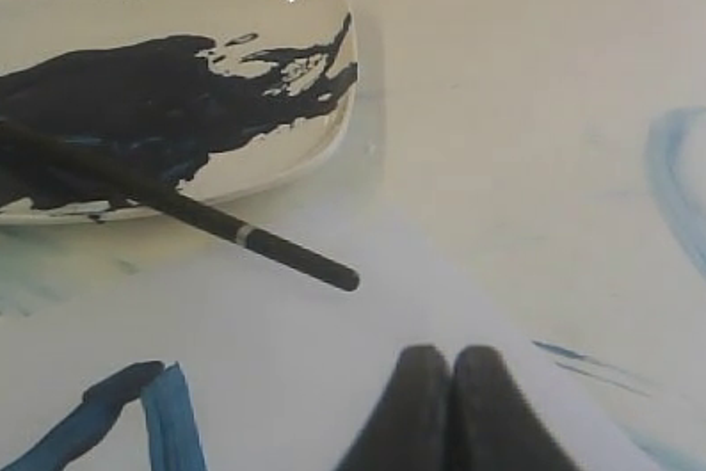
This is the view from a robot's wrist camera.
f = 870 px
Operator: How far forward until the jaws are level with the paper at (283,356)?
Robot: 18.4 cm.
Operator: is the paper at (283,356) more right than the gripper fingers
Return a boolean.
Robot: False
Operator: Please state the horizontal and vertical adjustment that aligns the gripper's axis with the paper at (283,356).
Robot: Left 5.5 cm, then down 10.3 cm.
